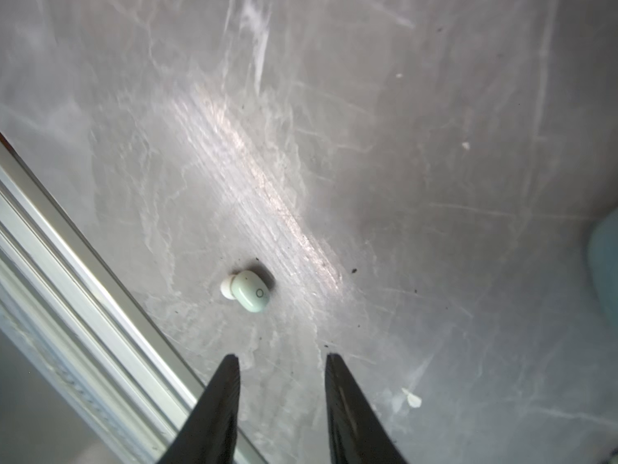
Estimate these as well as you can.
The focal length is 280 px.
Q: How far laterally do the gripper fingers have to travel to be aligned with the mint earbud seen at (250, 292), in inches? Tell me briefly.
A: Close to 0.6 inches left.
Q: How far in front of the tool tip does the mint earbud seen at (250, 292) sit along the gripper's axis, ignoring sideways offset, in inches? Tell me briefly.
A: 1.8 inches more.
